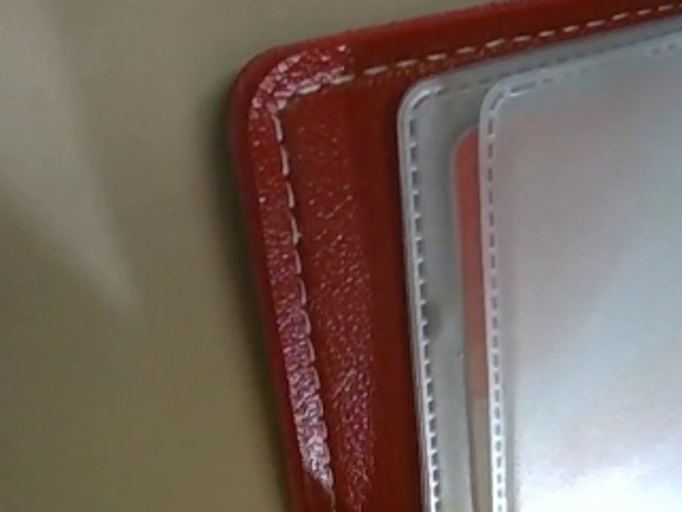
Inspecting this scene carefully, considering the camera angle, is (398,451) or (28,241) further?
(398,451)

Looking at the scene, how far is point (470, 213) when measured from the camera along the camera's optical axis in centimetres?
7.5

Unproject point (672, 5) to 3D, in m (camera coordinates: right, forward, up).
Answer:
(0.033, 0.082, 0.025)

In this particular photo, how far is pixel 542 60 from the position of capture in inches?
2.94

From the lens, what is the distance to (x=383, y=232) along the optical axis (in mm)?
73

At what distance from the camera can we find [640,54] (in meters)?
0.080

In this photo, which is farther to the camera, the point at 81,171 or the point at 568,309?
the point at 568,309

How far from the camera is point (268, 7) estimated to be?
65mm

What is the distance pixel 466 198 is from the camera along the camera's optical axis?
7.4cm

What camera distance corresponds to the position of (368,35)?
6.8 cm

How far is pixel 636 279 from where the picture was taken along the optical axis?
3.51 inches

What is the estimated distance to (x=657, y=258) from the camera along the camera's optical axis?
0.294 feet

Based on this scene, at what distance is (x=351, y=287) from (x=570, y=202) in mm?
24

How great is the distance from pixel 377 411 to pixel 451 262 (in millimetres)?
16

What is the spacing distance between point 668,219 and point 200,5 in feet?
0.179

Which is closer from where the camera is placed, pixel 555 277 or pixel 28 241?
pixel 28 241

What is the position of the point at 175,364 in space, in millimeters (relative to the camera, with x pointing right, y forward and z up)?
(-14, 71, -9)

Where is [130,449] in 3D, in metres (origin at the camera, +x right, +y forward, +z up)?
(-0.018, 0.071, -0.017)

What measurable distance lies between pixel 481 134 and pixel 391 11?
0.013 metres
